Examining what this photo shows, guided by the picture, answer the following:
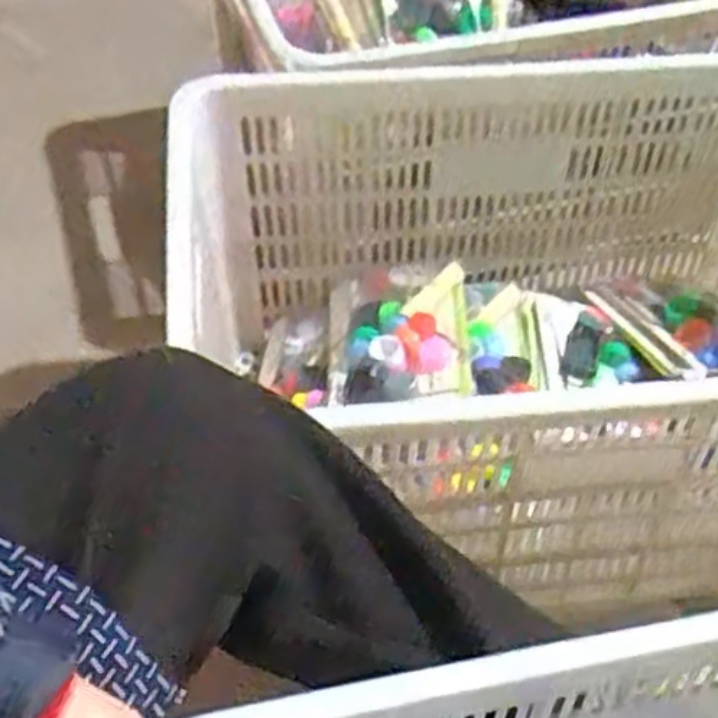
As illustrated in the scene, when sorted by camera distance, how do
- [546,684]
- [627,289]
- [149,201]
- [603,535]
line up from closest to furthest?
[546,684] → [603,535] → [627,289] → [149,201]

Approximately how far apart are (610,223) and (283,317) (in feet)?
1.217

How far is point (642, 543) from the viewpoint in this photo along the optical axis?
30.77 inches

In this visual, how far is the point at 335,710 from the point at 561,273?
735mm

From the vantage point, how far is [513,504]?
73.0 cm

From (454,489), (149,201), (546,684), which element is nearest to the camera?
(546,684)

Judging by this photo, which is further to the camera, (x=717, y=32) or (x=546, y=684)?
(x=717, y=32)

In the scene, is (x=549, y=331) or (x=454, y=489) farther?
(x=549, y=331)

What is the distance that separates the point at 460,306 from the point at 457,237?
0.331 ft

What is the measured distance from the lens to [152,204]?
4.114 ft

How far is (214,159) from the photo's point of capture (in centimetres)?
89.9

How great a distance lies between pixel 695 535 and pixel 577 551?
102 mm

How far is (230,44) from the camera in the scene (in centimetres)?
113.8

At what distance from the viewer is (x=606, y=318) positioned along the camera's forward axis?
990 millimetres

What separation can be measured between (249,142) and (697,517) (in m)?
0.521

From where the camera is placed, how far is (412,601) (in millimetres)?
604

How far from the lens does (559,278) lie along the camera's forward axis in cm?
111.7

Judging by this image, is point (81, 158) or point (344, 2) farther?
point (81, 158)

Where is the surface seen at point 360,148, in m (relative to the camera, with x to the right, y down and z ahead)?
(0.003, -0.196, 0.943)

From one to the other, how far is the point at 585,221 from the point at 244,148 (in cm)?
38.1

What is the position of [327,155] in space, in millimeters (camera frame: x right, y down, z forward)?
(-28, -188, 938)

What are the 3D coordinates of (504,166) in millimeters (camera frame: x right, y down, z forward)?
(141, -180, 942)

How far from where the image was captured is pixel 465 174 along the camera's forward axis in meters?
0.955
